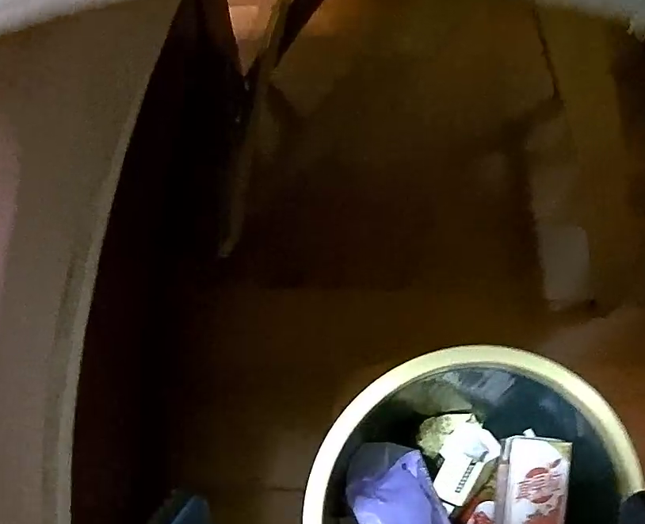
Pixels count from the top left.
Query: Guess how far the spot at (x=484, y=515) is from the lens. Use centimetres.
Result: 34.3 centimetres
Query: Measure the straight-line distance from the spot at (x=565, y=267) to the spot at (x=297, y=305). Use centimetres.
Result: 32.1 centimetres
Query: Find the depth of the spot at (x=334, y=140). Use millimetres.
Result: 615 millimetres
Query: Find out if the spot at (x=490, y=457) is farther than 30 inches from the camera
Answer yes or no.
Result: no
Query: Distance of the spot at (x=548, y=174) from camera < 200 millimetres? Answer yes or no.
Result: no
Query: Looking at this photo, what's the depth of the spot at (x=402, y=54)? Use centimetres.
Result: 68.3 centimetres
